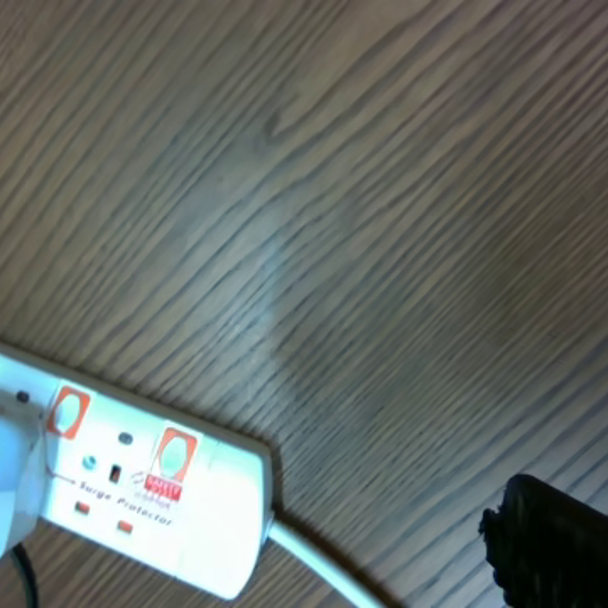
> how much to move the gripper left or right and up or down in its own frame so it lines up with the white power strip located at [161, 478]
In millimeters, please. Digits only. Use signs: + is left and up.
(34, -100)
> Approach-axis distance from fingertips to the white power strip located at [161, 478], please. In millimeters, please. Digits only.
114
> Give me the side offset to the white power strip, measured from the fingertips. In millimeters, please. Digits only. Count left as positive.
34
